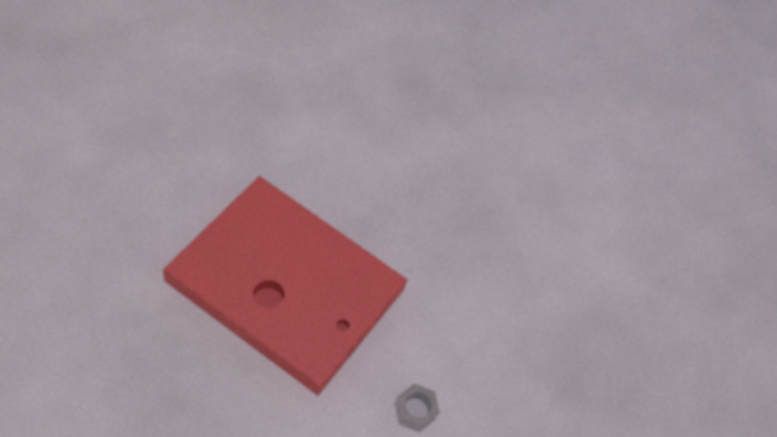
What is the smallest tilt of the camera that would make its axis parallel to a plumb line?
33°.
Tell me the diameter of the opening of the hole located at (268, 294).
1.1 cm.
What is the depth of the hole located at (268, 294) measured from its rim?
0.6 cm.
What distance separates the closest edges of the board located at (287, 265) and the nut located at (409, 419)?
2.1 cm.
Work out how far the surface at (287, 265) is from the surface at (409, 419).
6.7 cm.
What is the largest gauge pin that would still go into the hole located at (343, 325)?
0.4 cm.
